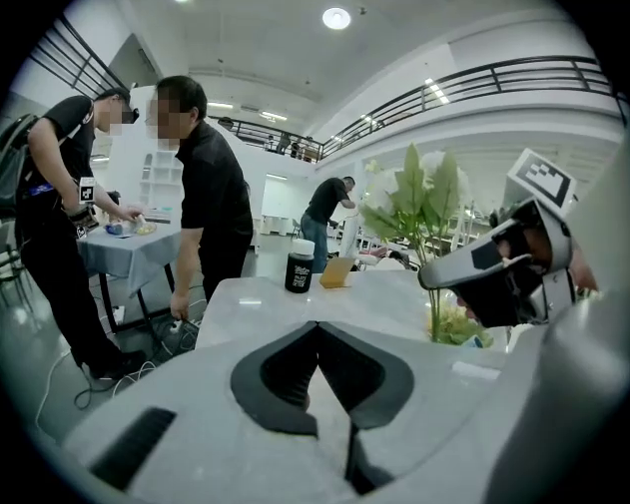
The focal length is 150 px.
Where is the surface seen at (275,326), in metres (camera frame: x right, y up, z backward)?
(-0.085, -0.160, -0.299)

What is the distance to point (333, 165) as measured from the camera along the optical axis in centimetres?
386.2

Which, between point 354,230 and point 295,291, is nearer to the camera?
point 295,291

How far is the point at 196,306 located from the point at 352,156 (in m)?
3.941

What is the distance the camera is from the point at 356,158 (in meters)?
2.993

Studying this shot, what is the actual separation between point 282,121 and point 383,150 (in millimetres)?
4125

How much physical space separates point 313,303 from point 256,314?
0.159 meters

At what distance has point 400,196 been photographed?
0.142m

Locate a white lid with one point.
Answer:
(304,247)

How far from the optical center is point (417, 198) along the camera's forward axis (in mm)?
135

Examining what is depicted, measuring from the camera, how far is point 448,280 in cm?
10.8

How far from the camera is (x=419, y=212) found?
0.143m

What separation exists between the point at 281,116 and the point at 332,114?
186.4cm

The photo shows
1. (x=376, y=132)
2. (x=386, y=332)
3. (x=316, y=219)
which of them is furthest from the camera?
(x=376, y=132)

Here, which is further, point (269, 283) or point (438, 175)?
point (269, 283)

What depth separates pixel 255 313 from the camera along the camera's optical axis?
0.325 metres

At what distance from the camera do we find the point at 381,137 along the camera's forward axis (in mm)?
2225

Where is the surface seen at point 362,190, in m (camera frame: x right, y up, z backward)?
(1.056, 1.364, -3.084)
